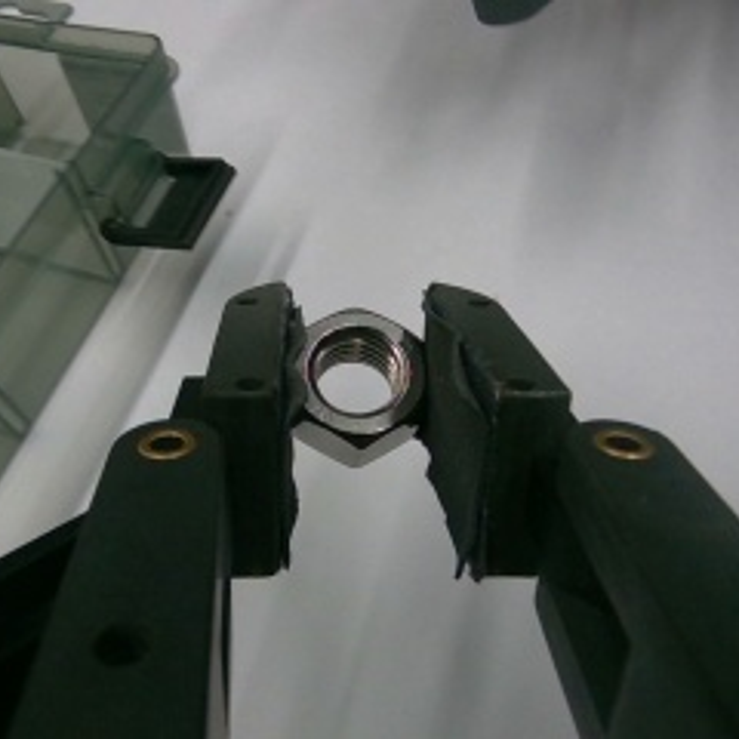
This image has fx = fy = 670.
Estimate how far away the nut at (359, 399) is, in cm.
10.1
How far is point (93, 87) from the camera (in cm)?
19.2
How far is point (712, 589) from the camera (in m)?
0.05
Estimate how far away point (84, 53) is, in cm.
18.4
